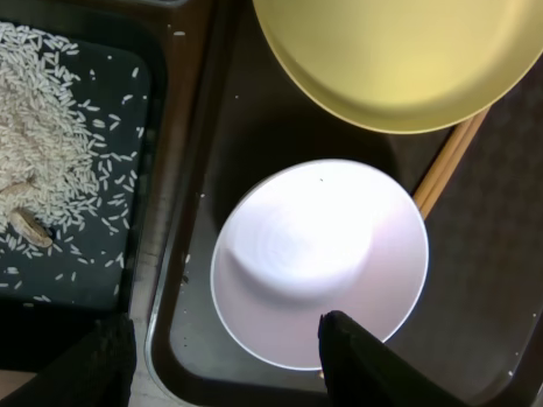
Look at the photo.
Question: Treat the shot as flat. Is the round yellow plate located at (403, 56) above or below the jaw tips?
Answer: In the shot, the round yellow plate located at (403, 56) is above the jaw tips.

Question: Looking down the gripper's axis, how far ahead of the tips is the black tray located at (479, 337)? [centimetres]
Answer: The fingertips would draw level with the black tray located at (479, 337) after a forward move of 13.4 cm.

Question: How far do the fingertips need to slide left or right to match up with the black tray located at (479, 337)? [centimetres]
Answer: To line the gripper up with the black tray located at (479, 337), it needs to move 19.0 cm to the right.

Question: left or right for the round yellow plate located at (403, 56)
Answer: Horizontally, the round yellow plate located at (403, 56) is offset from the gripper to the right.

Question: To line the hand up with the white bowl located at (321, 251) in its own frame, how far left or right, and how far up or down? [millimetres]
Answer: The alignment correction needed for the white bowl located at (321, 251) in the gripper frame is 63 mm to the right and 67 mm down.

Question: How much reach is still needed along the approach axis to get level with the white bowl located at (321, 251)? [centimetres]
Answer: Projected onto the approach axis, the distance from the fingertips to the white bowl located at (321, 251) comes to 13.4 cm.

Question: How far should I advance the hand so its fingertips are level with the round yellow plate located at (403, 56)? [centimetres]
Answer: Projected onto the approach axis, the distance from the fingertips to the round yellow plate located at (403, 56) comes to 16.8 cm.

